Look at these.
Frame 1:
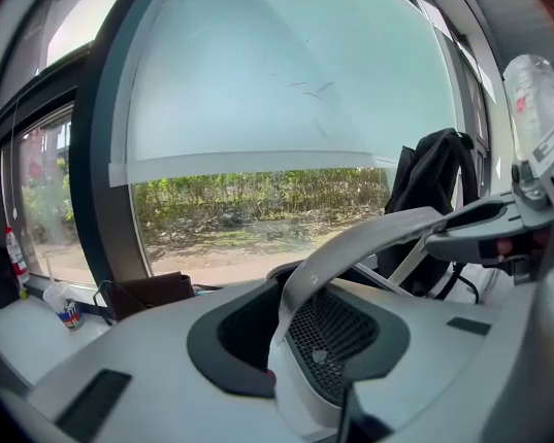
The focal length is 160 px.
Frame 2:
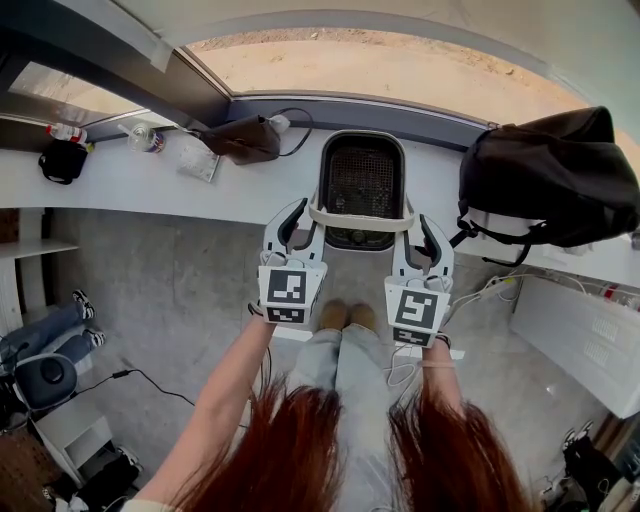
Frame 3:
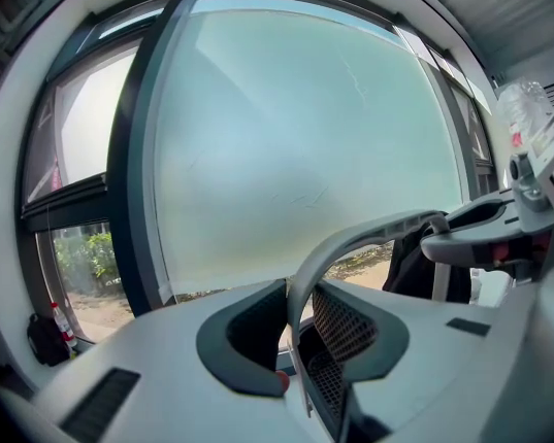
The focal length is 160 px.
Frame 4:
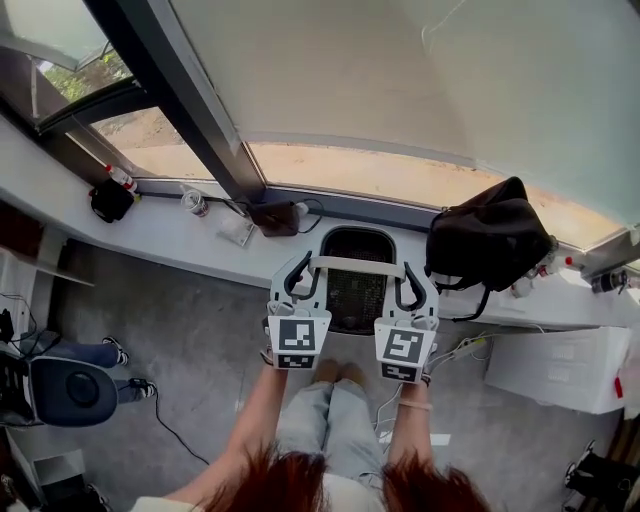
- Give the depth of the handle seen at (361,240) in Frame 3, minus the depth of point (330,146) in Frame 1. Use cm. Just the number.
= -26.9
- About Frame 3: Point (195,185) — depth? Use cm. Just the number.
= 42.5
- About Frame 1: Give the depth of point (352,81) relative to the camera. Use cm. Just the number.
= 32.6
